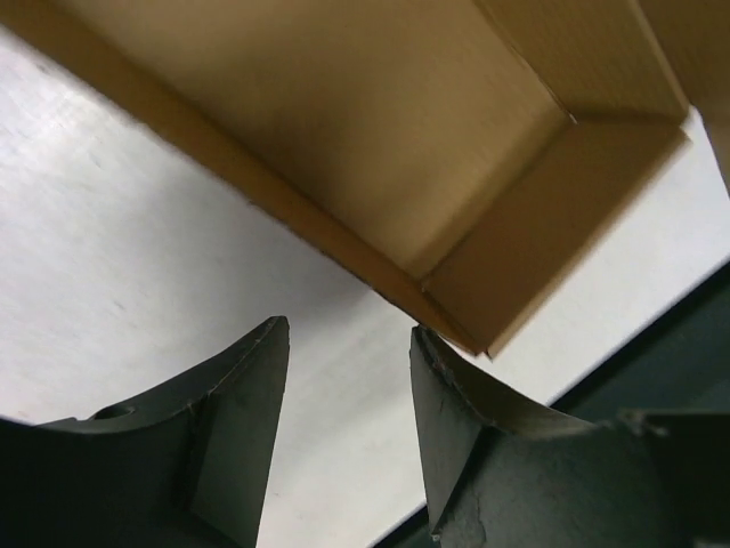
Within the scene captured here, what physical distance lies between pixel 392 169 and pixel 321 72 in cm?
4.1

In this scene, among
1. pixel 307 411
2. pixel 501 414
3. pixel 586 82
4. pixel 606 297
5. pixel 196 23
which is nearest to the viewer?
pixel 501 414

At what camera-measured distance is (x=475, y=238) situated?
0.584ft

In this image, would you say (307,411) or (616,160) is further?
(307,411)

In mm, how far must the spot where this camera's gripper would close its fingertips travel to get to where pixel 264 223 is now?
47

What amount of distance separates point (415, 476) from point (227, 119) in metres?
0.191

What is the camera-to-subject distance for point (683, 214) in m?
0.214

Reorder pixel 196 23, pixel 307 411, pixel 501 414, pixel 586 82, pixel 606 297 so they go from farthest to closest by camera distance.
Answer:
pixel 606 297 > pixel 307 411 > pixel 586 82 > pixel 196 23 > pixel 501 414

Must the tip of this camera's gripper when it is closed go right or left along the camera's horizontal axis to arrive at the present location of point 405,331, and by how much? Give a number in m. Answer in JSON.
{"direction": "right", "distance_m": 0.023}

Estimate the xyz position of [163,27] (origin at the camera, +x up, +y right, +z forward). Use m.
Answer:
(0.071, -0.056, 0.125)

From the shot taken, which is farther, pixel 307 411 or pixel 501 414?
pixel 307 411

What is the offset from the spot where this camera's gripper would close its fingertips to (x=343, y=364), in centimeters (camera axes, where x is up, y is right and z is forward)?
(-1.9, -0.3, 4.0)

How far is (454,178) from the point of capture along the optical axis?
17.0 centimetres

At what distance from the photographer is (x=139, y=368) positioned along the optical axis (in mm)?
163

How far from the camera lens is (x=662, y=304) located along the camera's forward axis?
0.236 meters

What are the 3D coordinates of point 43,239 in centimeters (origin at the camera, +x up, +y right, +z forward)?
(1.2, -9.9, 13.8)

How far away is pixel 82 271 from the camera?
145 mm

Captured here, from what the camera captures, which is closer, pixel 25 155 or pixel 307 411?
pixel 25 155

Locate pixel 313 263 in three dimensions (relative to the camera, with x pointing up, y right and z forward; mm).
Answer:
(6, -18, 167)

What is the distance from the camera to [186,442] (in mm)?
68

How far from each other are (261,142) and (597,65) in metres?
0.110

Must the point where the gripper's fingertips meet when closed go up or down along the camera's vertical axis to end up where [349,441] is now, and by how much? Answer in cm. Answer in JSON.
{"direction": "down", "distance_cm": 5.8}

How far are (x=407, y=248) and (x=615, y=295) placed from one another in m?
0.120

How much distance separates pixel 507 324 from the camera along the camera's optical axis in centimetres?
15.1

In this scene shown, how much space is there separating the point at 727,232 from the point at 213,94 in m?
0.253

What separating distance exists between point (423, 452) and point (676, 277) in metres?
0.195

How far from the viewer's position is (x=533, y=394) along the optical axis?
0.233 m
